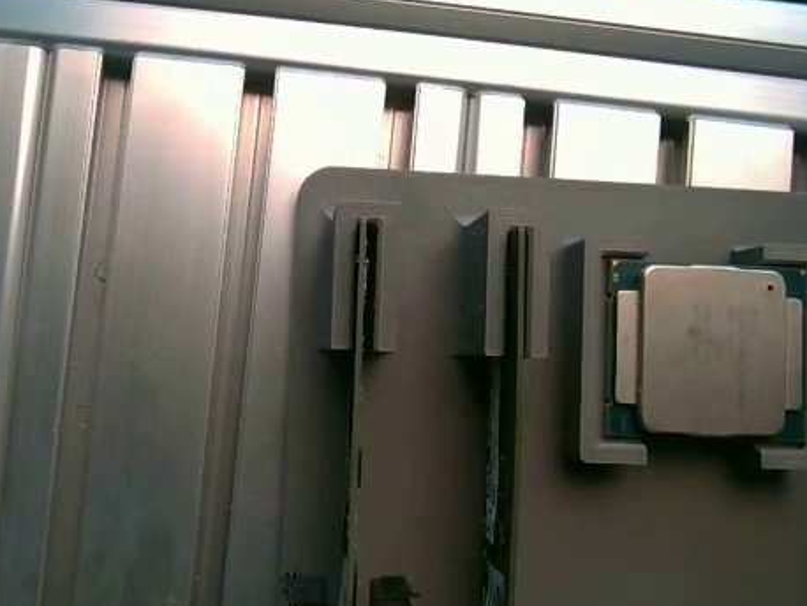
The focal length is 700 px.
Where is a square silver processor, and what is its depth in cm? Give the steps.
Location: (714, 319)
Edge pixels: (712, 266), (712, 436)
Span in the image = 436 - 266 = 170 px
Actual span ≈ 4.2 cm
Depth = focal length × actual span / span in the image = 700 × 4.2 / 170 = 17.3 cm
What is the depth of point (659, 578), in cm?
18.3
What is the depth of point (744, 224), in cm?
19.0
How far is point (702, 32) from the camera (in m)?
0.199
